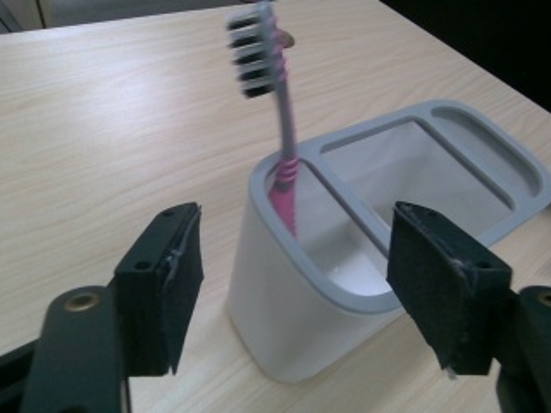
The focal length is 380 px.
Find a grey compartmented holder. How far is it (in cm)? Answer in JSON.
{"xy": [431, 157], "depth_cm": 20.5}
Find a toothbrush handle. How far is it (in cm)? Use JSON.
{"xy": [281, 193], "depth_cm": 15.3}
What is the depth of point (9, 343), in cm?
19.6
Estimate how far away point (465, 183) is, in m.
0.188
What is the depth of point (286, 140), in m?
0.146
